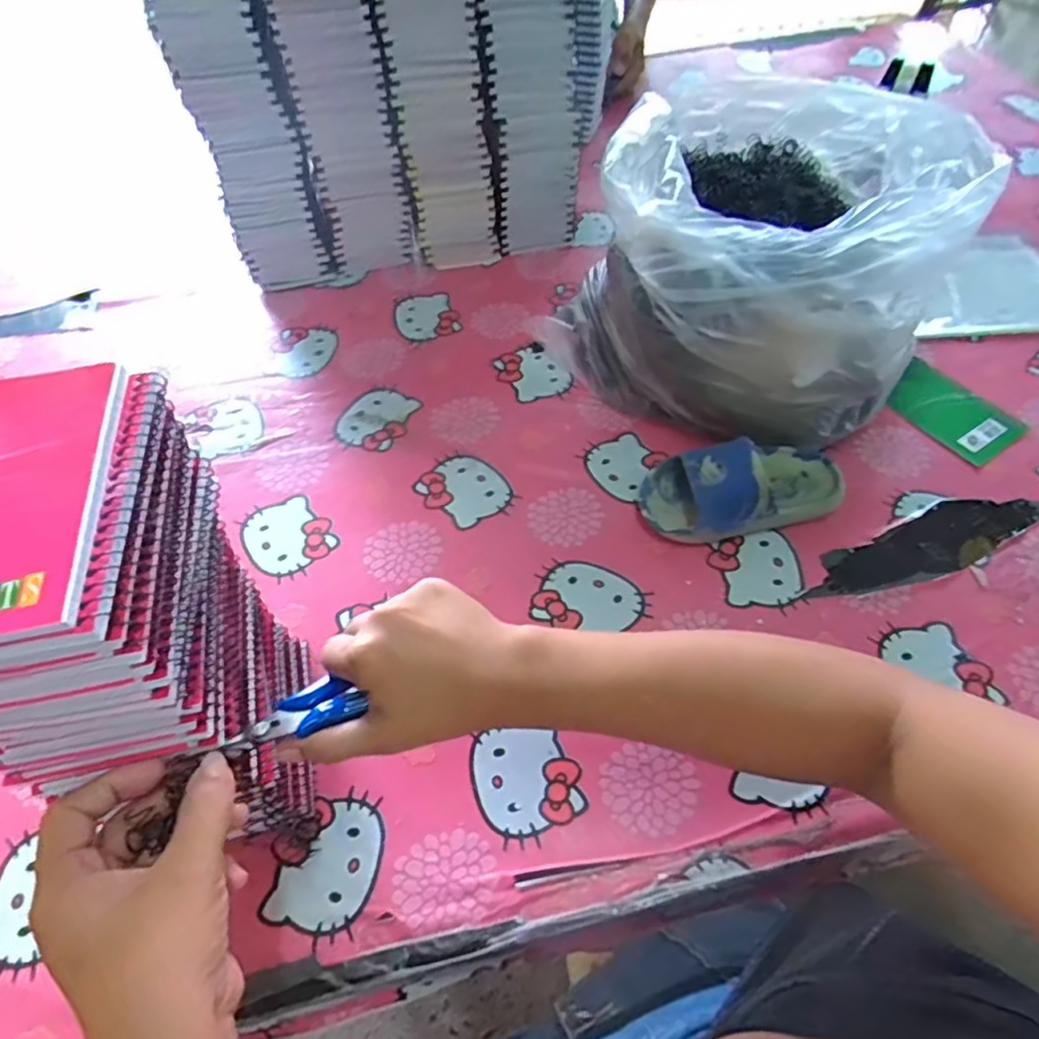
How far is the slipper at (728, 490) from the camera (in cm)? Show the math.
Edges: (639, 510), (837, 466)
Physical size across the view ~ 17.5 cm
Size in the image = sqrt((837 - 639)**2 + (510 - 466)**2) = 203 px
Focal length ~ 640 px
Distance from the camera = focal length * physical size / size in the image = 640 * 17.5 / 203 = 55.2 cm
